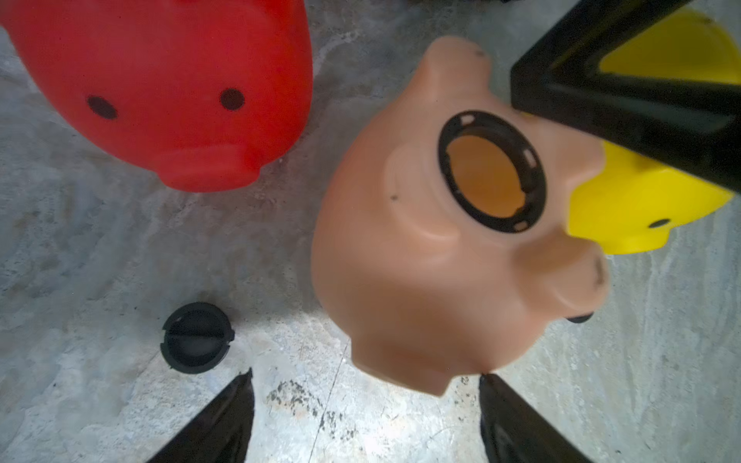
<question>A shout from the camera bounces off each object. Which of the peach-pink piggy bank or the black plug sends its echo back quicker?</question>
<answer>The peach-pink piggy bank.</answer>
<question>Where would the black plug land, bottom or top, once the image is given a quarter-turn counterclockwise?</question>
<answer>Bottom.</answer>
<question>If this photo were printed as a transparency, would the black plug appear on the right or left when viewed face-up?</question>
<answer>Left.</answer>
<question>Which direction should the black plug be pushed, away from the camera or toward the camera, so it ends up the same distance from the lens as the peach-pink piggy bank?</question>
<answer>Toward the camera.</answer>
